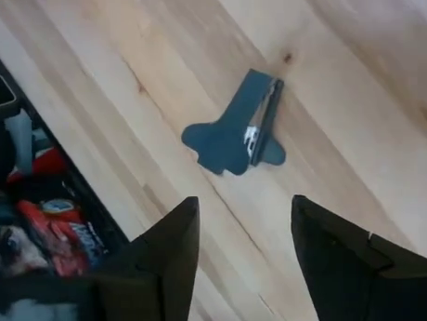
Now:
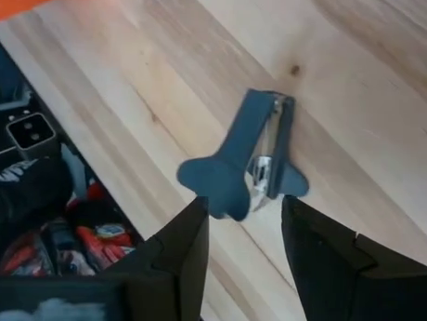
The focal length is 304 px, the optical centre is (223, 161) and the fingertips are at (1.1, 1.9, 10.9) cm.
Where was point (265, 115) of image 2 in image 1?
[264, 92]
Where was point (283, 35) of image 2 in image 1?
[281, 28]
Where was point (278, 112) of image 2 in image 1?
[270, 91]
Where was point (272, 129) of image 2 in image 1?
[263, 105]
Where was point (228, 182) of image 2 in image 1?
[230, 145]
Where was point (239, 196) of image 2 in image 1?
[238, 157]
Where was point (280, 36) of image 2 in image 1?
[279, 29]
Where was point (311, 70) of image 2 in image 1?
[301, 59]
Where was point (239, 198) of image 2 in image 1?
[238, 159]
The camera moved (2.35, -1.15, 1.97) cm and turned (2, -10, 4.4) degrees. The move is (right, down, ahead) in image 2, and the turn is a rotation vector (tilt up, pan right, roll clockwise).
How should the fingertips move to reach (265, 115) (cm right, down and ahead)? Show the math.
Match in image 1: (264, 92)
Lens distortion: small
With the camera's turn undone = (264, 92) rotated by (-2, 10, -4.4) degrees = (314, 96)
Disparity in x = 314 - 265 = 49 px
Pixels from centre = 314 - 223 = 91 px
Depth = (focal length * move right - pixels from centre * move ahead) / disparity = (304 * 2.35 - 91 * 1.97) / 49 = (714.4 - 179.27) / 49 = 535.13 / 49 = 10.9 cm
Right of the camera = (x - centre x) * depth / focal length = (265 - 223) * 10.9 / 304 = 1.5 cm
Down from the camera = (y - centre y) * depth / focal length = (115 - 161) * 10.9 / 304 = -1.6 cm
Offset = (right, down, depth) - fingertips = (1.5, -1.6, 10.9) - (1.1, 1.9, 10.9) = (0.4, -3.5, 0.0) cm
Is that point where the fingertips would close? no
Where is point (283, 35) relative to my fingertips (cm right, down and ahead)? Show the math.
Match in image 1: (281, 28)
Lens distortion: small
With the camera's turn undone = (281, 28) rotated by (-2, 10, -4.4) degrees = (326, 28)
Disparity in x = 326 - 283 = 43 px
Pixels from centre = 326 - 223 = 103 px
Depth = (focal length * move right - pixels from centre * move ahead) / disparity = (304 * 2.35 - 103 * 1.97) / 43 = (714.4 - 202.91) / 43 = 511.49 / 43 = 11.9 cm
Right of the camera = (x - centre x) * depth / focal length = (283 - 223) * 11.9 / 304 = 2.3 cm
Down from the camera = (y - centre y) * depth / focal length = (35 - 161) * 11.9 / 304 = -4.9 cm
Offset = (right, down, depth) - fingertips = (2.3, -4.9, 11.9) - (1.1, 1.9, 10.9) = (1.2, -6.8, 1.0) cm
Is that point where the fingertips would close? no
